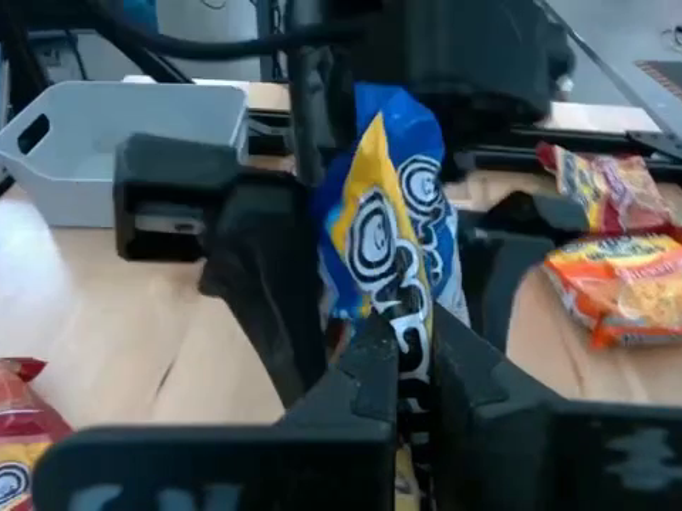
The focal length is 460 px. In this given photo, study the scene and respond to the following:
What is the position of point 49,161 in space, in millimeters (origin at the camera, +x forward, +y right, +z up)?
(433, -271, 88)

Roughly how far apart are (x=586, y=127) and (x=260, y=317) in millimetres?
569

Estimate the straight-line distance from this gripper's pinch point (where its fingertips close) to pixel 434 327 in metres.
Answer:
0.017

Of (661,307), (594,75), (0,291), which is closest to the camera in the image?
(661,307)

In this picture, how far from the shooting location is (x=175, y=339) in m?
0.335

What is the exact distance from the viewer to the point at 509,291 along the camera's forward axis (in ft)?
0.546

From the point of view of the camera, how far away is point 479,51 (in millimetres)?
130

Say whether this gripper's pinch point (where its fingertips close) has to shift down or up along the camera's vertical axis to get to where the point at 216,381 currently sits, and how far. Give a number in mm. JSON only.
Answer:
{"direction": "down", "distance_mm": 65}

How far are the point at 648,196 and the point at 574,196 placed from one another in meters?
0.066

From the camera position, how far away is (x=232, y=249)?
14.5cm

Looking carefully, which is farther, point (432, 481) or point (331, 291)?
point (331, 291)

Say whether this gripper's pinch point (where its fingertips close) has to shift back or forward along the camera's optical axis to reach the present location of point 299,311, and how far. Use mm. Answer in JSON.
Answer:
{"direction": "forward", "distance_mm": 30}

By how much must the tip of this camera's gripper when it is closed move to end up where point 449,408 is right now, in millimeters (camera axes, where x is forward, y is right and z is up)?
(-40, 3, -4)

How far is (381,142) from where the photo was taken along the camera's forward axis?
11.4cm

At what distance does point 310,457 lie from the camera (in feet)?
0.117

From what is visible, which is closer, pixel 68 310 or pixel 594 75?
pixel 68 310

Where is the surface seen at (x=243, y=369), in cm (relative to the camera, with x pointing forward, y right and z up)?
(31.7, -6.6, -7.8)

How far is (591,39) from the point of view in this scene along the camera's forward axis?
3.117 meters

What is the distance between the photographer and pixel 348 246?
11.7 cm

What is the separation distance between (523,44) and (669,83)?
3.251 metres

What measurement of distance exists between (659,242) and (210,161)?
38.3 cm

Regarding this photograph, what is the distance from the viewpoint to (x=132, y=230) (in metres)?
0.155

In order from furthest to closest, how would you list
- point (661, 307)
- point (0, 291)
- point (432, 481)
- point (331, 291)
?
point (0, 291) → point (661, 307) → point (331, 291) → point (432, 481)

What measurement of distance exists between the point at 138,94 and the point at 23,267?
7.57 inches

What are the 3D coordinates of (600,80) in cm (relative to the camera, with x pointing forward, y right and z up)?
(271.3, 155.3, 105.1)

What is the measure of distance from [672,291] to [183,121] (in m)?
0.453

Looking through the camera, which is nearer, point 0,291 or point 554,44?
point 554,44
